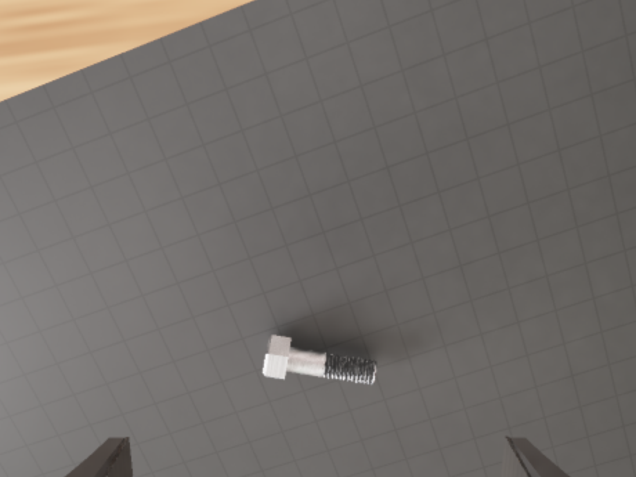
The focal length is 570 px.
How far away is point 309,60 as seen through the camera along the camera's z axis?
6.41 inches

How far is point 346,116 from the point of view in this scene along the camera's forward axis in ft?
0.55

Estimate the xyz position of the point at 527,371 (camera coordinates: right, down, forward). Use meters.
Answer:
(0.068, 0.043, 0.185)

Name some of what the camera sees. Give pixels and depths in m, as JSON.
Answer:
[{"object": "bolt", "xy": [314, 362], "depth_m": 0.174}]

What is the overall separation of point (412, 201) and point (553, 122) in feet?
0.15

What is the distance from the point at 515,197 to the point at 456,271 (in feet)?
0.09

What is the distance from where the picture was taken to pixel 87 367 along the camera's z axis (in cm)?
18.5

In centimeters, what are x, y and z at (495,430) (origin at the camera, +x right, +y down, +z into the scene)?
(6.0, 6.5, 19.0)

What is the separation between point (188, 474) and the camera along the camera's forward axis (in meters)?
0.20

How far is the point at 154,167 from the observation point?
6.69 inches

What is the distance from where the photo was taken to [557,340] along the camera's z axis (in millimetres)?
182

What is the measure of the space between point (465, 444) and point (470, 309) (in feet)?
0.16

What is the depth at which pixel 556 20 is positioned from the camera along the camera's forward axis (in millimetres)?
160

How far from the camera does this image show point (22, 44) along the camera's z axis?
0.16 m

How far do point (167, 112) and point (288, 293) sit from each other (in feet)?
0.21
